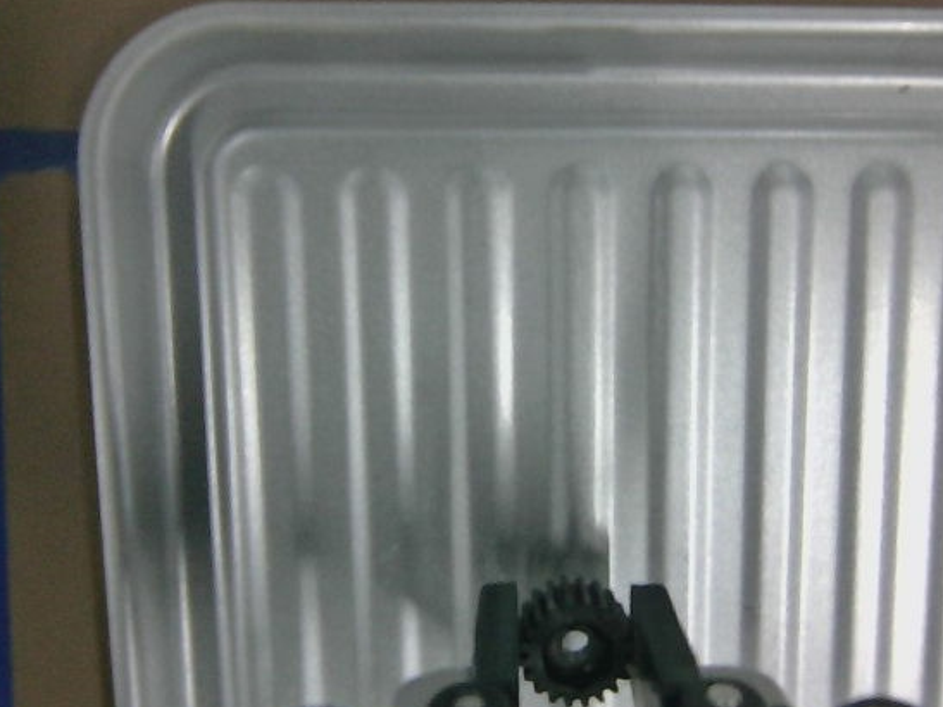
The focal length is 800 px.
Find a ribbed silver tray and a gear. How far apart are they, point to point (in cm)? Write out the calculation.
Ribbed silver tray: at (473, 294), depth ≈ 16.0 cm
Gear: at (576, 635), depth ≈ 14.4 cm
Difference across the image ≈ 6.5 cm
Depth difference = 16.0 - 14.4 = 1.6 cm
Straight-line distance = √(difference across the image² + depth difference²) = √(6.5² + 1.6²) = 6.7 cm
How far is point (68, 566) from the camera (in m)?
0.16
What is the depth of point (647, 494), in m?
0.17
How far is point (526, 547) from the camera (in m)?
0.17
